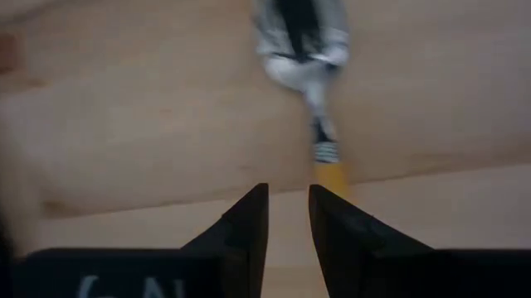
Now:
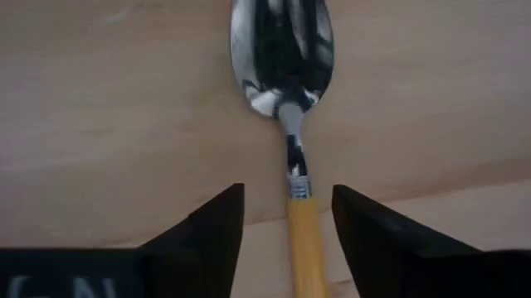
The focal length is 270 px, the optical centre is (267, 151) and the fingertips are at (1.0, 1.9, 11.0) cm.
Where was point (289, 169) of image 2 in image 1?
[314, 137]
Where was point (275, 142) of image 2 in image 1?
[301, 113]
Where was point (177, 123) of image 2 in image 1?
[223, 100]
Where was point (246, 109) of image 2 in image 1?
[276, 84]
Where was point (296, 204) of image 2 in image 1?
[323, 168]
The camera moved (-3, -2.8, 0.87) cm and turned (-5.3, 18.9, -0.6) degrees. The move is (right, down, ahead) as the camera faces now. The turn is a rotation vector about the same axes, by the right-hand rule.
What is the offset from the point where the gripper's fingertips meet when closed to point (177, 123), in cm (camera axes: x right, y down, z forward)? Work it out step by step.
Match in image 1: (223, 100)
Lens distortion: small
Corrected for the turn = (223, 100) rotated by (5.3, -18.9, 0.6) degrees = (121, 64)
Shift in y = 64 - 123 = -59 px
Pixels from centre = 64 - 151 = -87 px
Depth = (focal length · move down - pixels from centre · move ahead) / shift = (270 · (-2.8) - (-87) · 0.87) / (-59) = (-756 - (-75.69)) / (-59) = -680.31 / (-59) = 11.5 cm
Right of the camera = (x - centre x) · depth / focal length = (177 - 267) · 11.5 / 270 = -3.8 cm
Down from the camera = (y - centre y) · depth / focal length = (123 - 151) · 11.5 / 270 = -1.2 cm
Offset = (right, down, depth) - fingertips = (-3.8, -1.2, 11.5) - (1.0, 1.9, 11.0) = (-4.8, -3.1, 0.5) cm
Between the fingers? no
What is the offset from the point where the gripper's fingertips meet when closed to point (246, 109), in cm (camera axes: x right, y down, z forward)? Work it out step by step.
Match in image 1: (276, 84)
Lens distortion: small
Corrected for the turn = (276, 84) rotated by (5.3, -18.9, 0.6) degrees = (184, 52)
Shift in x = 184 - 246 = -62 px
Pixels from centre = 184 - 267 = -83 px
Depth = (focal length · move right - pixels from centre · move ahead) / shift = (270 · (-3) - (-83) · 0.87) / (-62) = (-810 - (-72.21)) / (-62) = -737.79 / (-62) = 11.9 cm
Right of the camera = (x - centre x) · depth / focal length = (246 - 267) · 11.9 / 270 = -0.9 cm
Down from the camera = (y - centre y) · depth / focal length = (109 - 151) · 11.9 / 270 = -1.9 cm
Offset = (right, down, depth) - fingertips = (-0.9, -1.9, 11.9) - (1.0, 1.9, 11.0) = (-1.9, -3.8, 0.9) cm
Between the fingers? no
